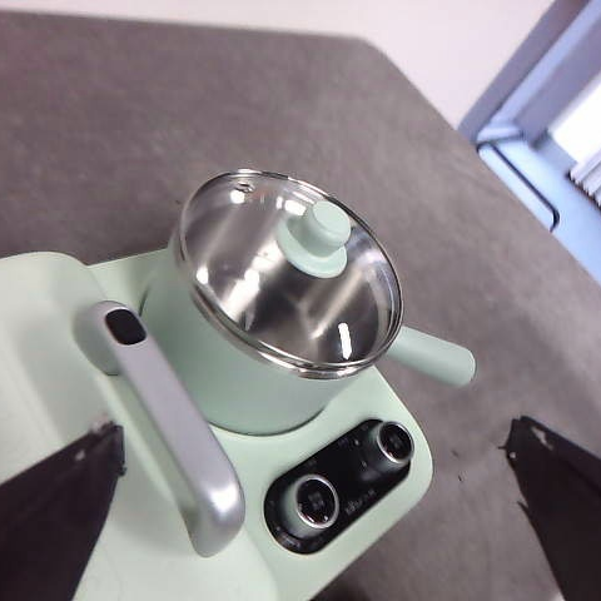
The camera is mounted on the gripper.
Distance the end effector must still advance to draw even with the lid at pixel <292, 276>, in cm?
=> The forward distance from the fingertips along the approach axis to the lid at pixel <292, 276> is 21.2 cm.
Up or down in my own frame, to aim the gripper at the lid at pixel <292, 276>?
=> For pointing at the lid at pixel <292, 276>, the required vertical shift in the end effector's frame is down.
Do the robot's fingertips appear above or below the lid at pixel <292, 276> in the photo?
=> In the photo, the robot's fingertips are below the lid at pixel <292, 276>.
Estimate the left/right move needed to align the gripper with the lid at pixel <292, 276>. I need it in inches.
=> The arm's lateral step to align the jaws with the lid at pixel <292, 276> is 0.6 in left.
